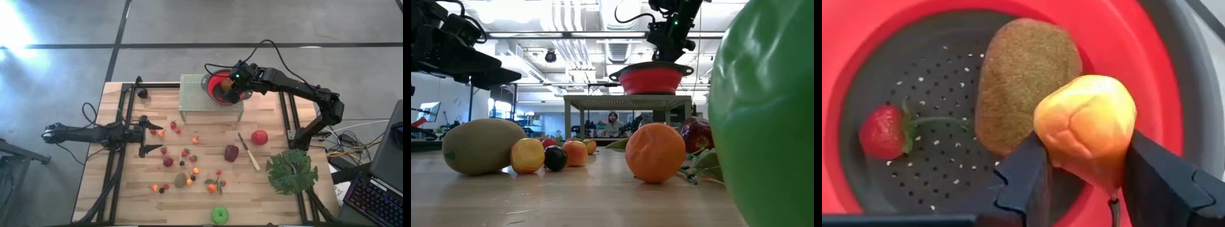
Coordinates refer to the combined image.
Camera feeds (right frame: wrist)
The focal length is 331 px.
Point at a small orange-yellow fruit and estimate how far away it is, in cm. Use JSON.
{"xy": [1085, 129], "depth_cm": 8.8}
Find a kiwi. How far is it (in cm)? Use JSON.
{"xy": [1024, 76], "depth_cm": 14.8}
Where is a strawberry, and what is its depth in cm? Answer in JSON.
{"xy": [883, 132], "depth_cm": 16.1}
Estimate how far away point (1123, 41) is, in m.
0.175
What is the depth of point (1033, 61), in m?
0.150
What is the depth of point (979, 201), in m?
0.063
